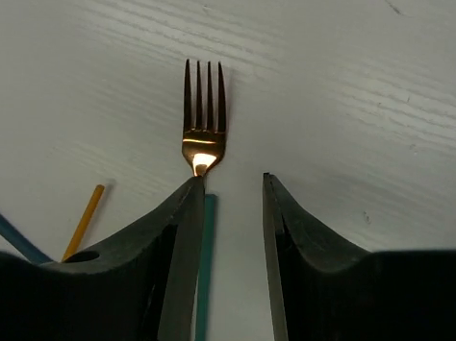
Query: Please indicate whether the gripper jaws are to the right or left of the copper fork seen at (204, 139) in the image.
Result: right
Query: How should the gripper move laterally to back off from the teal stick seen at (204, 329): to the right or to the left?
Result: right
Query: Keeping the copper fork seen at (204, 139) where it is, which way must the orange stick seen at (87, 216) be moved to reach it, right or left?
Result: right
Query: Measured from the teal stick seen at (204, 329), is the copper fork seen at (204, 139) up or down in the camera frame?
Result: up
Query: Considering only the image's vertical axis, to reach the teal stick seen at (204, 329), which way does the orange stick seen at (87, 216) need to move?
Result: down
